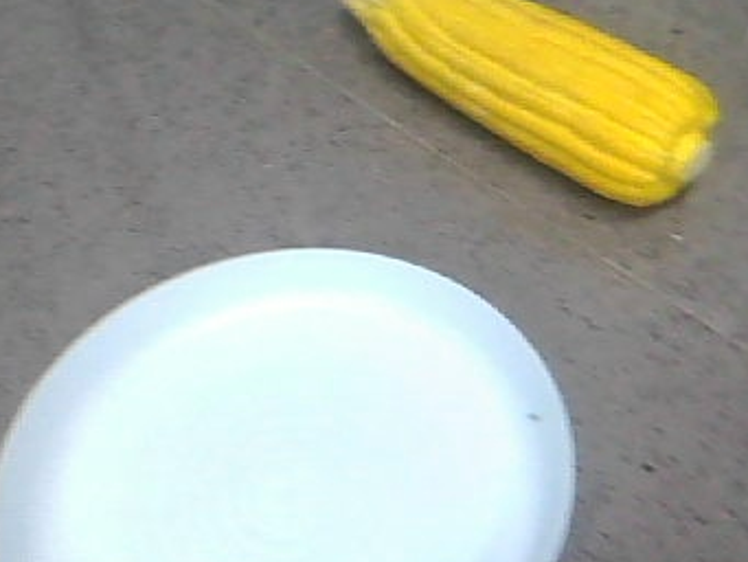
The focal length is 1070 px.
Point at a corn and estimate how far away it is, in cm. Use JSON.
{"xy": [595, 108], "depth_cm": 39.4}
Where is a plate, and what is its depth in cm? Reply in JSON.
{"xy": [308, 448], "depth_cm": 36.2}
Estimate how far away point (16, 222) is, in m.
0.431
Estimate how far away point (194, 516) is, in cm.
34.9
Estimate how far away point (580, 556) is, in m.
0.339
